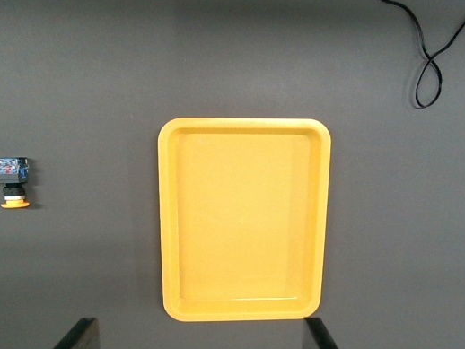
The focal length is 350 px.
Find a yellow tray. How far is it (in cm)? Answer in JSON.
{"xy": [243, 183], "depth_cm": 57.2}
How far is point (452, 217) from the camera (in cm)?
60.4
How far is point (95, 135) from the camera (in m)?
0.55
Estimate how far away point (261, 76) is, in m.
0.54
